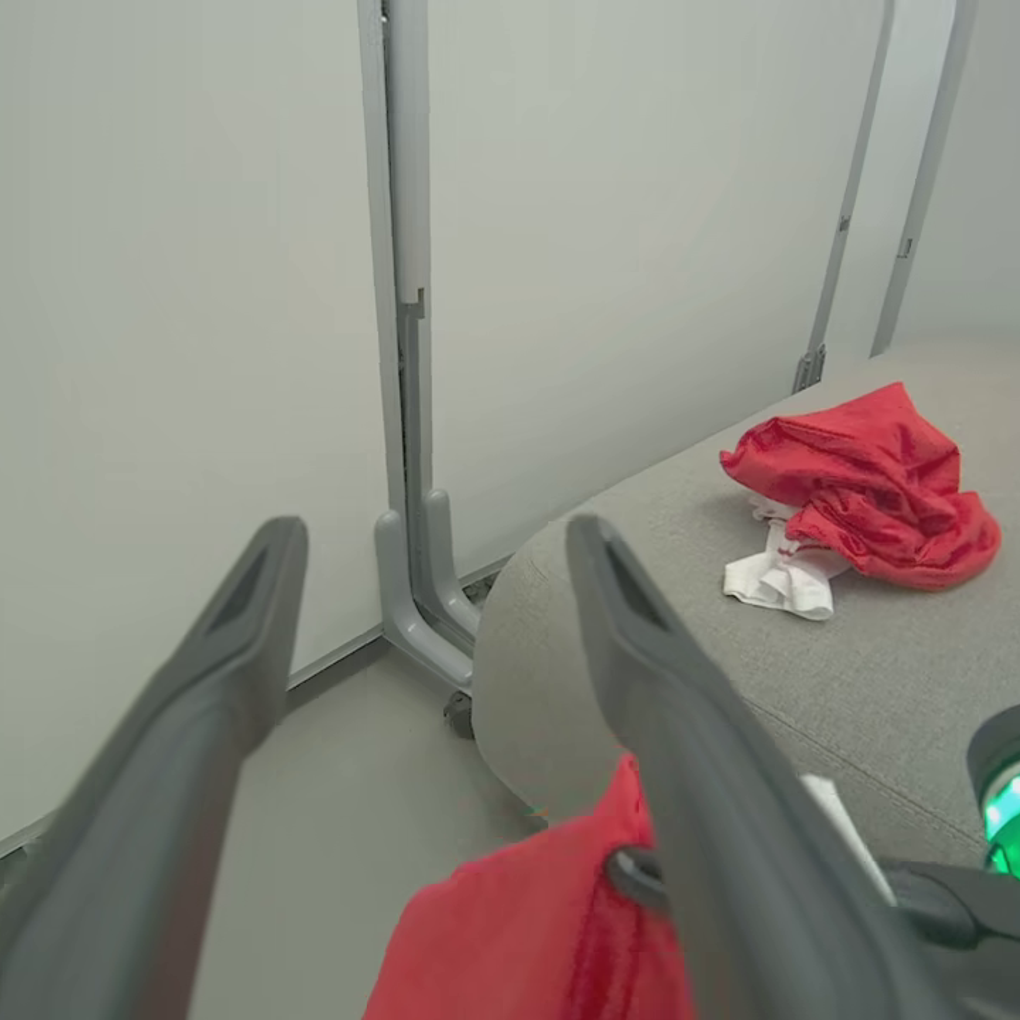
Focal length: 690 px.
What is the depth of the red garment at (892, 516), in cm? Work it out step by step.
Physical size ≈ 15.5 cm
Edges: (803, 415), (952, 584)
Apparent size = √((952 − 803)² + (584 − 415)²) = 225 px
Distance = focal length × physical size ÷ apparent size = 690 × 15.5 ÷ 225 = 47.5 cm
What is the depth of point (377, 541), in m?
0.861
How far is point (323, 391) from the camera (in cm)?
72.8
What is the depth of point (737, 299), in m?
1.232
